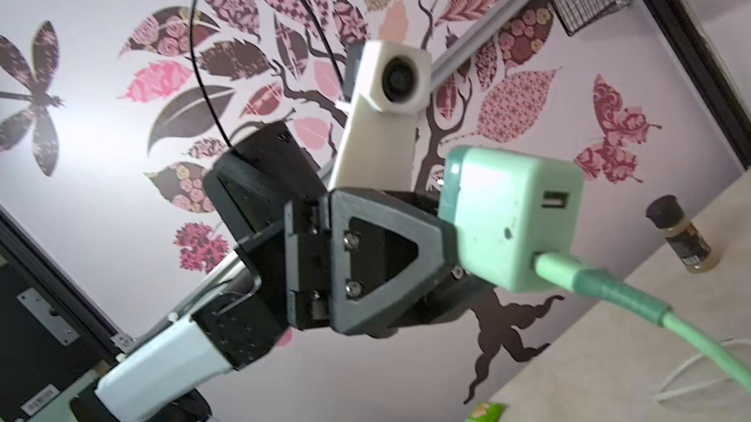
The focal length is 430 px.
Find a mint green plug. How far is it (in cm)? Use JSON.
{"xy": [512, 198], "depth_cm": 13.2}
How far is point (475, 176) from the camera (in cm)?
14.6
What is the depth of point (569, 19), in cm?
67.5
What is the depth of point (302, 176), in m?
0.283
